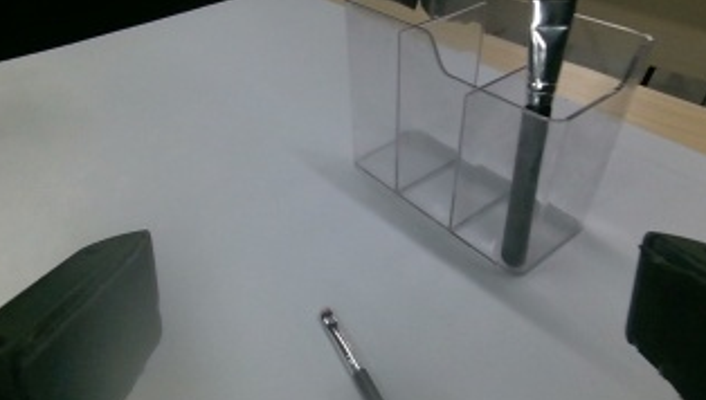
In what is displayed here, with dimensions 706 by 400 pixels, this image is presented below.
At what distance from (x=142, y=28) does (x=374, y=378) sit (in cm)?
46.2

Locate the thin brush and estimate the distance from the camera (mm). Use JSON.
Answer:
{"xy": [374, 392], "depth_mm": 185}

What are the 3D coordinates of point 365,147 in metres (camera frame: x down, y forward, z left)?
(-0.031, 0.286, -0.007)

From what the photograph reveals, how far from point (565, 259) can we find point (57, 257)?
10.19 inches

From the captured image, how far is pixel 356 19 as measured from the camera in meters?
0.240

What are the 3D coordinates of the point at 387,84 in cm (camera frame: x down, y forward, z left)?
(-5.7, 24.2, -1.7)

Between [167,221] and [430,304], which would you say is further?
[167,221]

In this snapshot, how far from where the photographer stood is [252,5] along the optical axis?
544 mm

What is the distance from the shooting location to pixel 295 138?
1.088 feet

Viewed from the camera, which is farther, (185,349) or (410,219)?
(410,219)

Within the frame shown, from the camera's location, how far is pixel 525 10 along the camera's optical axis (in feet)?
0.753

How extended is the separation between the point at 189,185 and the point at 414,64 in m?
0.156

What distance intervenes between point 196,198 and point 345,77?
171 mm

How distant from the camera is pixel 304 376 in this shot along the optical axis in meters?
0.194

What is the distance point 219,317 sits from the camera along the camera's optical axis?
0.219 metres

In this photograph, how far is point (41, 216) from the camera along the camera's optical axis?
10.95 inches

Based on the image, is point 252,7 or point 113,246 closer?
point 113,246

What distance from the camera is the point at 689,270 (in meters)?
0.069
